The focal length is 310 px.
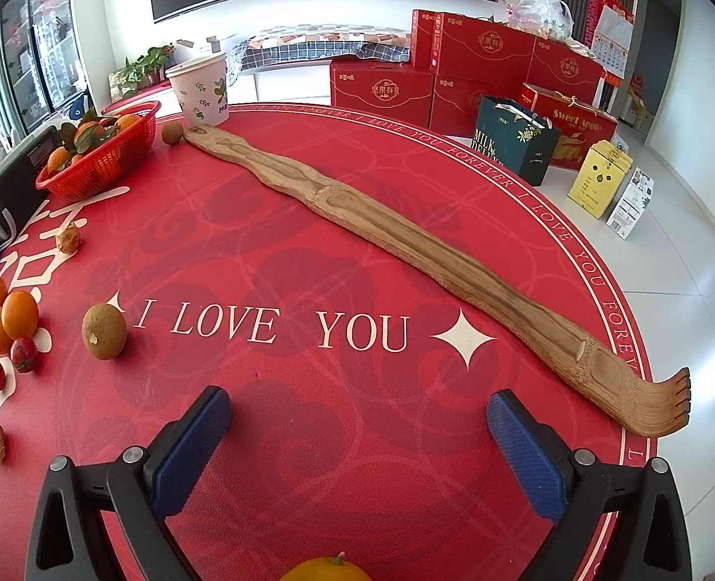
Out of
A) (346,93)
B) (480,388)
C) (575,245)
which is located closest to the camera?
(480,388)

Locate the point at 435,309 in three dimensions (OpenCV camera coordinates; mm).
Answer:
(36, 8, 139)

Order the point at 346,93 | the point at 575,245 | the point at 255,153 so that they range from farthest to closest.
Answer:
the point at 346,93 → the point at 255,153 → the point at 575,245

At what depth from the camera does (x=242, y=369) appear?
120 millimetres

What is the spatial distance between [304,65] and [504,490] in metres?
1.536

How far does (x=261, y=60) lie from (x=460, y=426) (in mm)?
1532

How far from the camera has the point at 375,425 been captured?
0.107m

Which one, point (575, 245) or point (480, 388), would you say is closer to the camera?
point (480, 388)

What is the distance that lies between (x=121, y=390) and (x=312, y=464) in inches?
3.88

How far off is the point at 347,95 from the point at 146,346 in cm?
124.8

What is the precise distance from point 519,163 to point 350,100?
0.697 m

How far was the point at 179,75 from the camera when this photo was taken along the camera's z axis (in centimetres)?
22.2

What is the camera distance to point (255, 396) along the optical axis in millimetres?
113

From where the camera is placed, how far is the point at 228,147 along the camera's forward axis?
229 millimetres

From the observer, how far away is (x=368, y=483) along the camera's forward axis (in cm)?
9.3

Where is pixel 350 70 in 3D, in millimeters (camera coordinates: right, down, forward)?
(-28, -864, 986)

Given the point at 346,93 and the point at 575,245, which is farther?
the point at 346,93

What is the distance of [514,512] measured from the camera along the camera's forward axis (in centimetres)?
8.2

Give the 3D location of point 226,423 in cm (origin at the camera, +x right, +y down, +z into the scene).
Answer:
(-5.0, 5.0, 10.2)

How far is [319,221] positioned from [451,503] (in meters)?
0.156

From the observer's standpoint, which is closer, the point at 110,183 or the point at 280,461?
the point at 280,461

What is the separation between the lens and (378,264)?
155 mm

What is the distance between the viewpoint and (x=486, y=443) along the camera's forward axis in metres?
0.100
